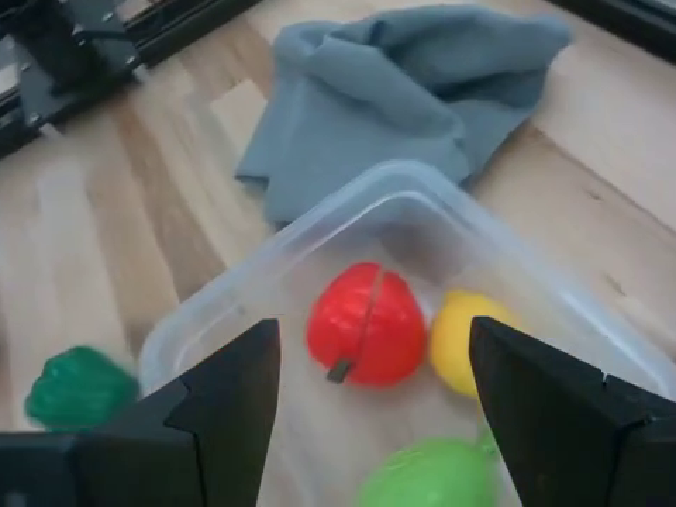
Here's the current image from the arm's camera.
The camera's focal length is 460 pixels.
If the gripper pushed the yellow lemon at <466, 304> sideways away from itself, which way would the yellow lemon at <466, 304> slide, left or right, from the camera's view?
=> right
Does the yellow lemon at <466, 304> appear somewhere other than left of the photo's centre?
=> yes
